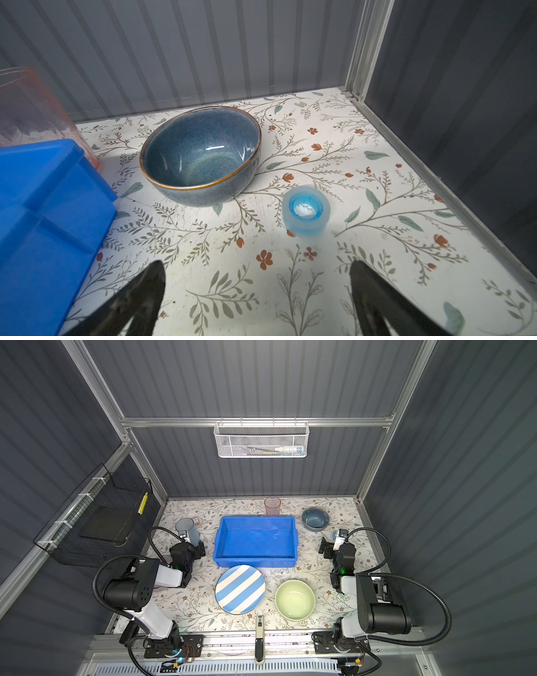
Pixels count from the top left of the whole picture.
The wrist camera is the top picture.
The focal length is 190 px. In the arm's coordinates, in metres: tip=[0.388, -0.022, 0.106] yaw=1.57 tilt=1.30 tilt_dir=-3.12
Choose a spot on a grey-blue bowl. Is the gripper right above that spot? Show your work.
Grey-blue bowl: at (200, 157)
Going straight down, the gripper lands at: (264, 317)
Error right in the picture ~ -0.091 m
Error up in the picture ~ 0.183 m
Picture right, in the arm's axes = (cos(yaw), sin(yaw)) = (cos(1.57), sin(1.57)) = (0.001, 1.000)
Picture up, in the arm's axes = (-sin(yaw), cos(yaw)) = (-1.000, 0.001)
Move = error right * picture right + error up * picture up = -0.091 * (0.001, 1.000) + 0.183 * (-1.000, 0.001) = (-0.183, -0.091) m
Target = tip + move = (0.388, -0.022) + (-0.183, -0.091) = (0.205, -0.113) m
Length of the move = sqrt((-0.183)**2 + (-0.091)**2) = 0.204 m
Lined up (within 0.02 m)? 0.204 >= 0.02, so no
